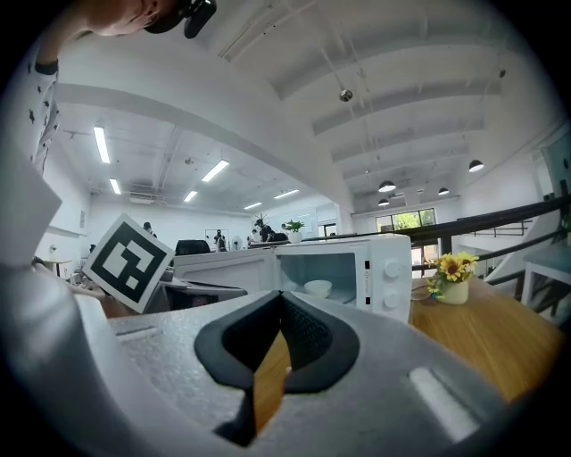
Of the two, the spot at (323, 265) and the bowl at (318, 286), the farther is the spot at (323, 265).
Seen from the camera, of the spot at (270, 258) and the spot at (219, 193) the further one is the spot at (219, 193).
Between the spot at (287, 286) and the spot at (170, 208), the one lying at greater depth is the spot at (170, 208).
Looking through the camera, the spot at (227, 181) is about 15.4 ft away.
